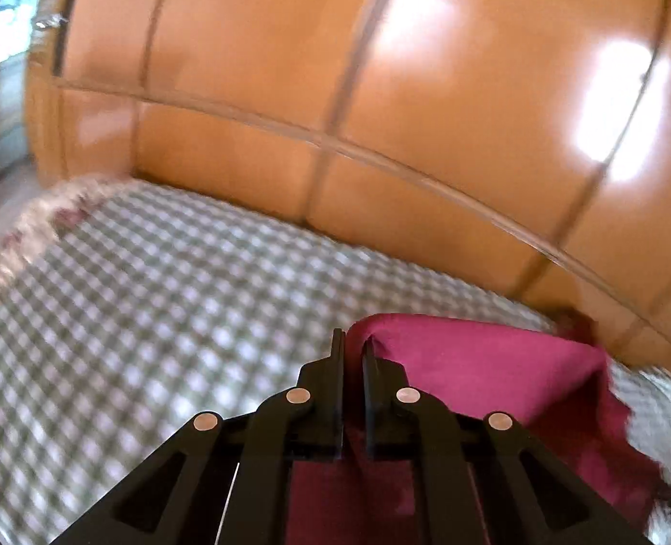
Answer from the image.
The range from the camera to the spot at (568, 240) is 0.379 m.
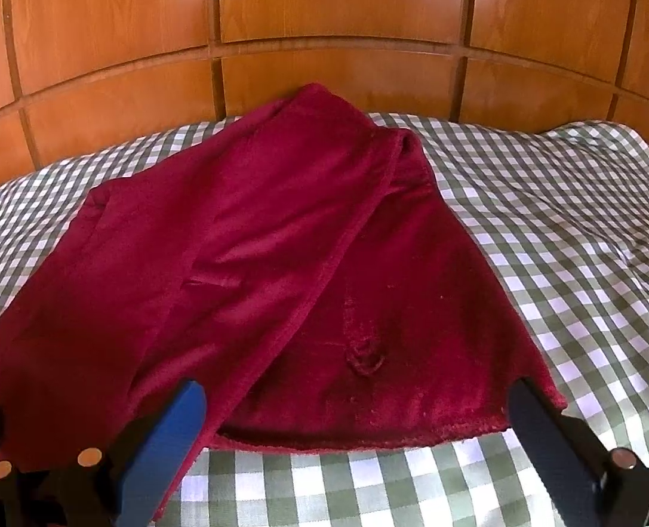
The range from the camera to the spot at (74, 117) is 0.530 m.
